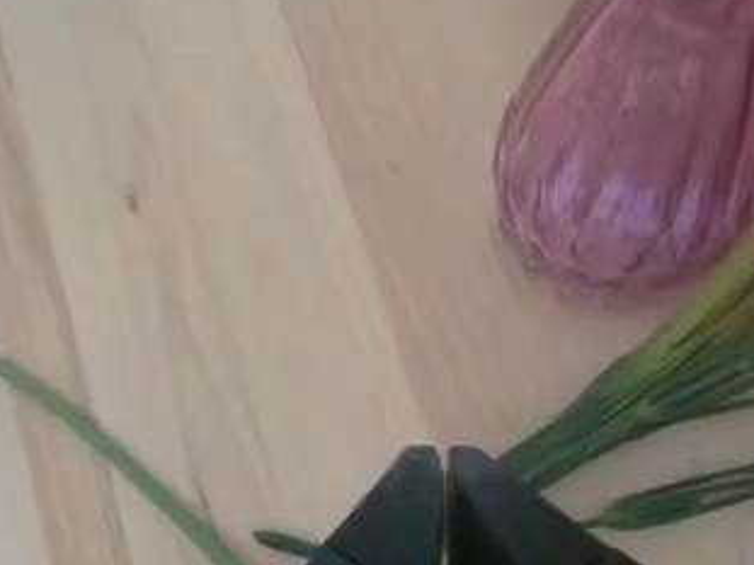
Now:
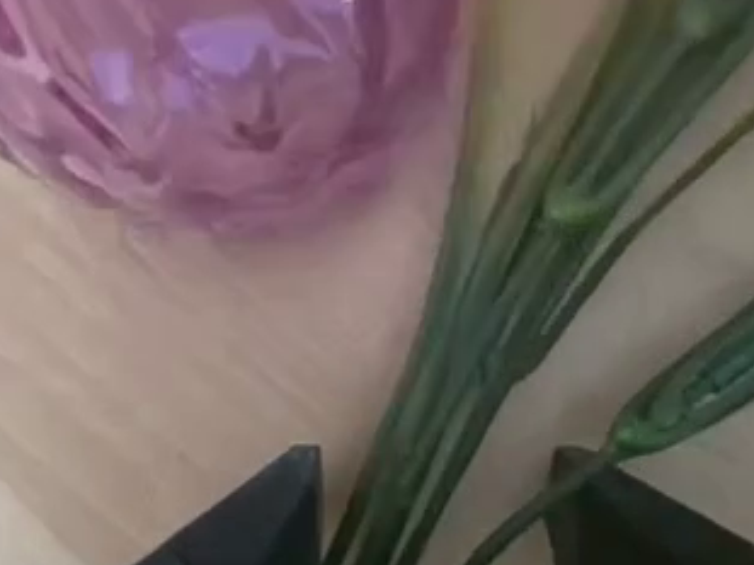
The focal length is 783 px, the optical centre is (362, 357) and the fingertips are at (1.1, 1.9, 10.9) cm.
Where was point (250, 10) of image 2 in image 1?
[653, 211]
